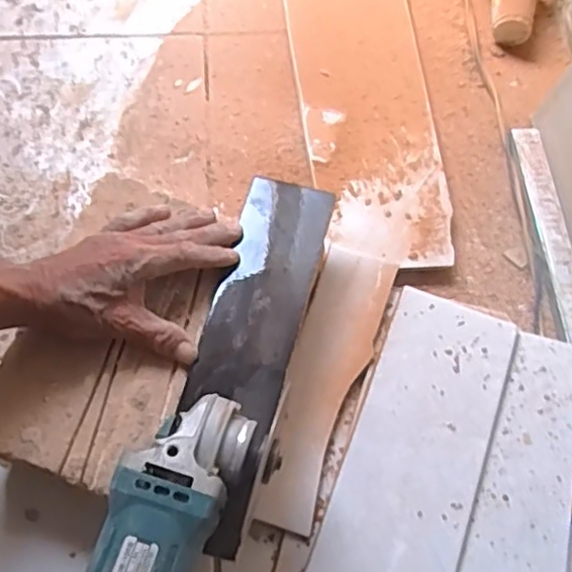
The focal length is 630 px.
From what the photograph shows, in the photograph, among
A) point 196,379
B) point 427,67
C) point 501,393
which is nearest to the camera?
point 196,379

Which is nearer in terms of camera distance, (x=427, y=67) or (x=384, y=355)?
(x=384, y=355)

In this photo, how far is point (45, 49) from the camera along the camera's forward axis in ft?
2.378

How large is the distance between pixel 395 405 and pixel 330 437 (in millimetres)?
59

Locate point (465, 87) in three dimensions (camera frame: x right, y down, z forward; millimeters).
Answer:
(199, -220, 718)

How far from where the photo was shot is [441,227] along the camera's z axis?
60.6 centimetres

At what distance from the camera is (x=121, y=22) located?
29.55 inches

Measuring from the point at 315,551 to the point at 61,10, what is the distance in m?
0.655

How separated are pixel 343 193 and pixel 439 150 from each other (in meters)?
0.121

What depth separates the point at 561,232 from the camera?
614 millimetres

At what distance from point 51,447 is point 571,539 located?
40.6 centimetres

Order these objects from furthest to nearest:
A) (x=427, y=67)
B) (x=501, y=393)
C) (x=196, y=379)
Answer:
(x=427, y=67)
(x=501, y=393)
(x=196, y=379)

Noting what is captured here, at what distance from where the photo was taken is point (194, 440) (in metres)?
0.375

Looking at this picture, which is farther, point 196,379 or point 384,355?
point 384,355

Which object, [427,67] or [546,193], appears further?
[427,67]

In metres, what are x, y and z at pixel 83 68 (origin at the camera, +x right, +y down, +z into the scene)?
(-0.224, -0.240, 0.714)

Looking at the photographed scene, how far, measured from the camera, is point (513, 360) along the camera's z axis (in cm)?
53.2

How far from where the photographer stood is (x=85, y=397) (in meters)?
0.457

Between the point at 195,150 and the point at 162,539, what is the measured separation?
0.426 meters

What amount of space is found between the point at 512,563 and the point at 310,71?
523 mm

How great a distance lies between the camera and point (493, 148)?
0.678 metres

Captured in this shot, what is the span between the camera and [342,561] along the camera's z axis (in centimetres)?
45.1

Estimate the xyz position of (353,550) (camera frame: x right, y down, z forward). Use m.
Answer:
(0.049, 0.194, 0.455)
